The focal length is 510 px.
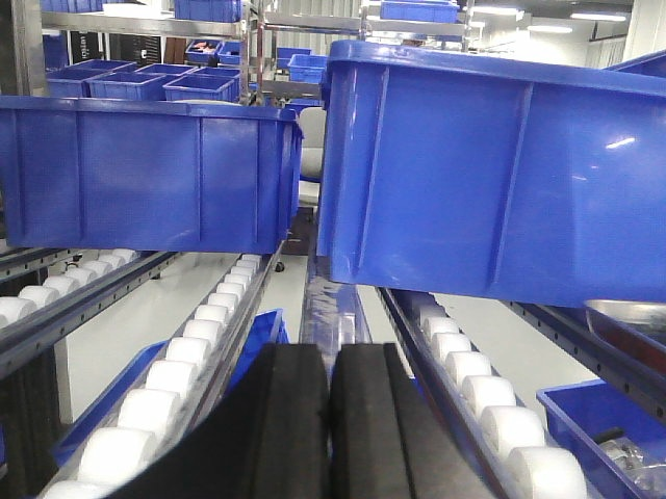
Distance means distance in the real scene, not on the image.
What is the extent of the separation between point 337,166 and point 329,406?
11.66 inches

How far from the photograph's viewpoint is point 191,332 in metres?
0.360

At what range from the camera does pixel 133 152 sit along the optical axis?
1.928 ft

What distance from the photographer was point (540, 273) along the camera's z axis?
1.338 ft

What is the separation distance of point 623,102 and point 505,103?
8.6 cm

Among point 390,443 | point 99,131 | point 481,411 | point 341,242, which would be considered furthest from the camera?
point 99,131

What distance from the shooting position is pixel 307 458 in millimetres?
75

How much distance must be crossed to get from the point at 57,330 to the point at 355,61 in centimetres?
31.1

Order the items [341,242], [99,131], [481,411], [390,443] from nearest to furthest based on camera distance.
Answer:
[390,443] < [481,411] < [341,242] < [99,131]

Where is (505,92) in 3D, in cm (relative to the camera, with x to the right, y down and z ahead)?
(13.1, -9.5, 36.2)

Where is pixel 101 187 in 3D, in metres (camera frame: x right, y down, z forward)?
(-0.247, -0.045, 0.593)

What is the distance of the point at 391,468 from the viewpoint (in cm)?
7.3

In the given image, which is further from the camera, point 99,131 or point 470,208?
point 99,131

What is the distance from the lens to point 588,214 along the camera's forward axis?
1.303 ft

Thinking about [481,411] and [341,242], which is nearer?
[481,411]

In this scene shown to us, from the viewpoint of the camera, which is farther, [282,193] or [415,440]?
[282,193]

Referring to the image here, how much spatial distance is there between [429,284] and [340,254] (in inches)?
2.97

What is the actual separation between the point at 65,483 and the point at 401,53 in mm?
299

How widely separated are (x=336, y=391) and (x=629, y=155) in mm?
380

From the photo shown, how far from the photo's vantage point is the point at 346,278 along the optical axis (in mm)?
398

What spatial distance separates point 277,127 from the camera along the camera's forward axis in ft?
1.949

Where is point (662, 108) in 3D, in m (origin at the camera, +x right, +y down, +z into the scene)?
(0.245, -0.084, 0.368)

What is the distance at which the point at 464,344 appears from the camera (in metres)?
0.352
